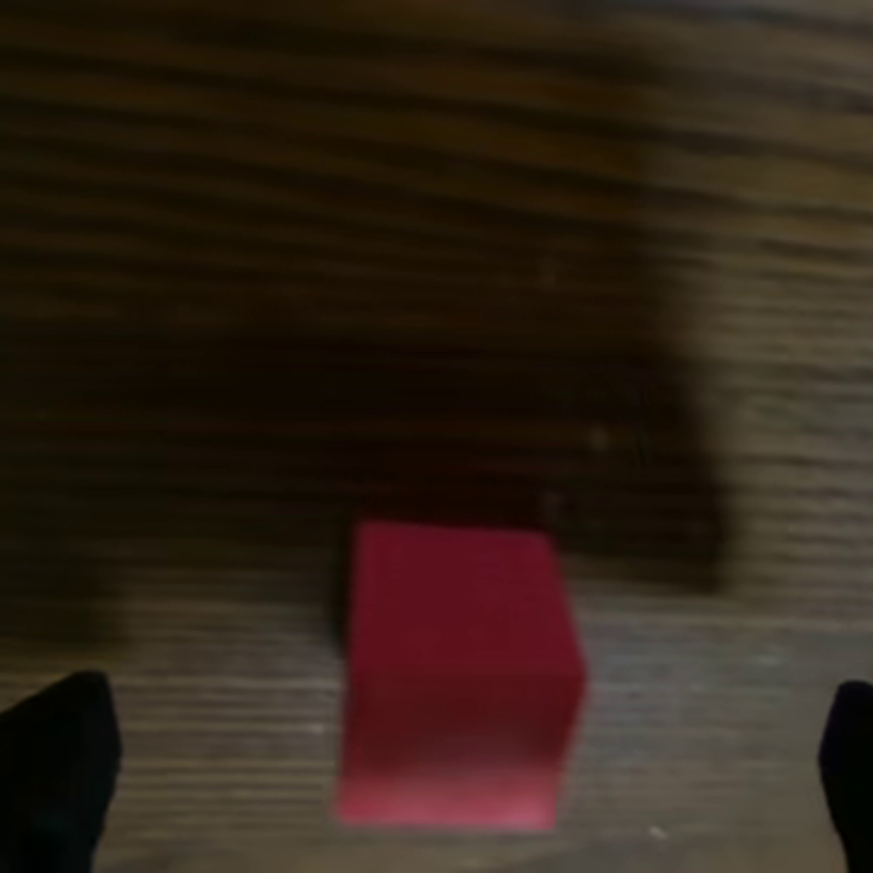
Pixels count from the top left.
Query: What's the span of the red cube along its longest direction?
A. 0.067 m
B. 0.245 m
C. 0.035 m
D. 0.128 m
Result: C
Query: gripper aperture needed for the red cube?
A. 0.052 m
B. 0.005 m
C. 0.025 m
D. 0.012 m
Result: C
